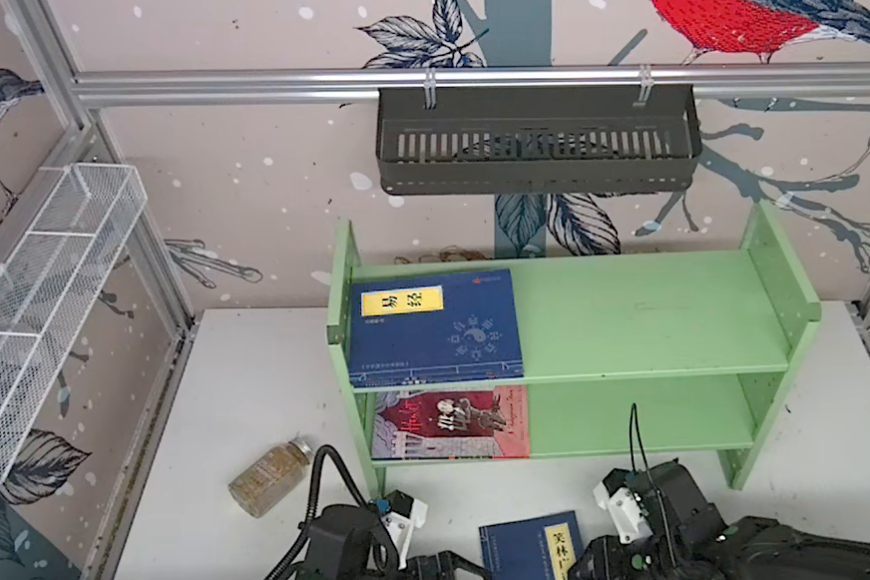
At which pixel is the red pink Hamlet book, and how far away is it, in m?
(427, 423), 0.925 m
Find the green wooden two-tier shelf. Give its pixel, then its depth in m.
(615, 365), 0.790 m
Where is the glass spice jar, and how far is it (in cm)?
(256, 488), 95.9 cm
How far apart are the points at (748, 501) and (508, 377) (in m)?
0.44
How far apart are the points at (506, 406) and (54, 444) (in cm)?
58.6
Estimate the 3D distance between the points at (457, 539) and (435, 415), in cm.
17.4
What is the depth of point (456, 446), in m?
0.90
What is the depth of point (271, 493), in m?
0.97
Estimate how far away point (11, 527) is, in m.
0.85
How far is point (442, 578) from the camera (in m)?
0.77
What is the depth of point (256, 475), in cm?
97.0
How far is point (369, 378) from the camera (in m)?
0.77
